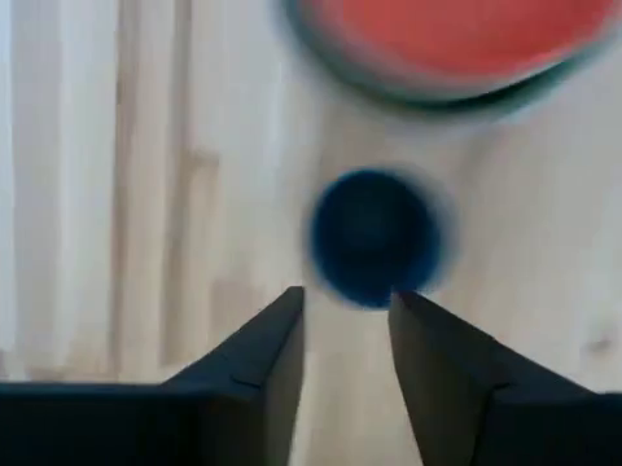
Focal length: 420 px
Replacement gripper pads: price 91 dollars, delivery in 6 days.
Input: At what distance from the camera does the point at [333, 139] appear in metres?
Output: 0.323
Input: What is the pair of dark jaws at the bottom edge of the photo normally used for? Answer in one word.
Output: Gripping
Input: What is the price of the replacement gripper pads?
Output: 91 dollars
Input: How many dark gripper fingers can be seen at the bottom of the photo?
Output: Two fingers
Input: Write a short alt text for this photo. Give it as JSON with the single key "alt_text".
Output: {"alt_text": "Blurry view from a gripper's camera, with two dark fingers reaching toward a dark blue round object on a pale wooden surface"}
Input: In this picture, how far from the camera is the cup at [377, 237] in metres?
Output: 0.332
